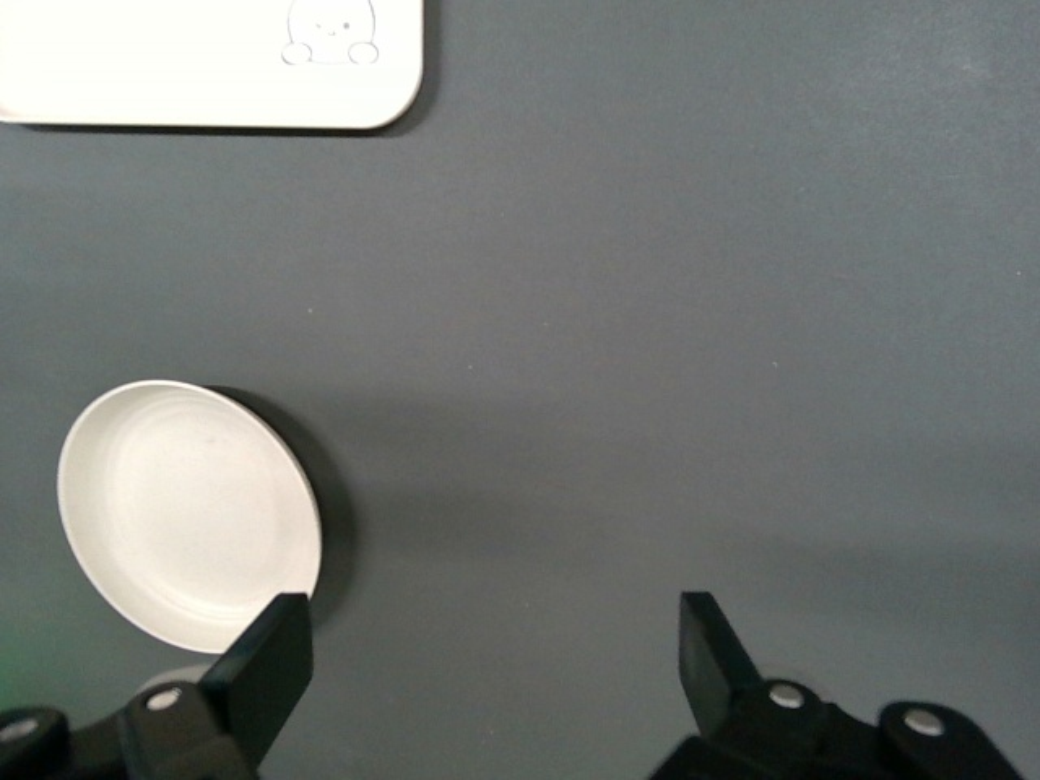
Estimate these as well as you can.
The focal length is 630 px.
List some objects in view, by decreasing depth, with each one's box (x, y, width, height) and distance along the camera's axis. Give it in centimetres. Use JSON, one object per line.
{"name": "white bowl", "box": [57, 380, 265, 273], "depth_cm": 45.0}
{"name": "white tray", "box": [0, 0, 422, 128], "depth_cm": 36.4}

